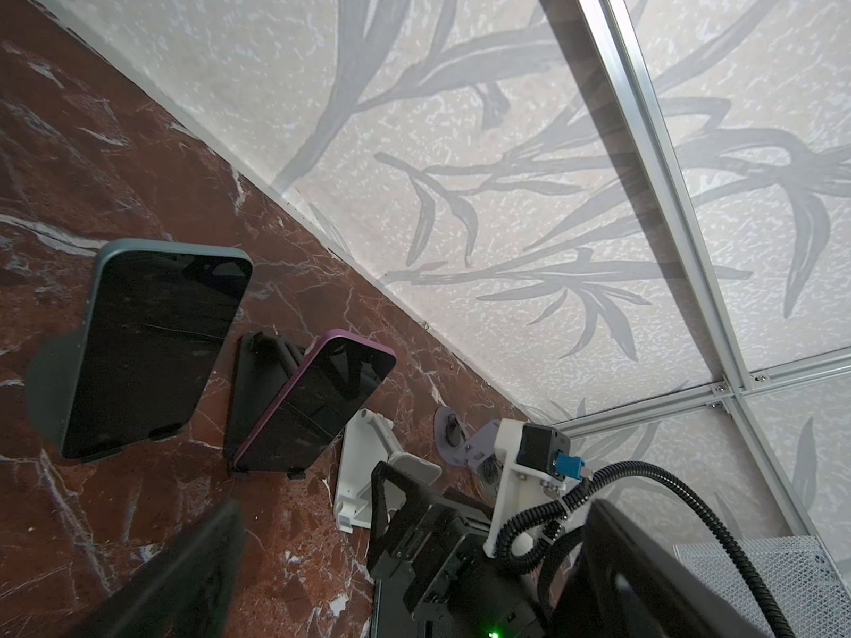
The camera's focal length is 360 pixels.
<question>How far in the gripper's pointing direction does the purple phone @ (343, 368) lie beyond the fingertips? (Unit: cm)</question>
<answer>Roughly 16.8 centimeters</answer>
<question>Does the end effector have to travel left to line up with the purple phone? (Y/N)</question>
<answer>Y</answer>
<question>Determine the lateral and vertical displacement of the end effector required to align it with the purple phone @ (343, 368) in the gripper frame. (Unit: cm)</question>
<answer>5.1 centimeters to the left; 6.7 centimeters down</answer>
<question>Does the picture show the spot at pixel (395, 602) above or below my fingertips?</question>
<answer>Below</answer>
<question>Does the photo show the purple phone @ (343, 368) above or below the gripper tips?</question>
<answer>Above</answer>
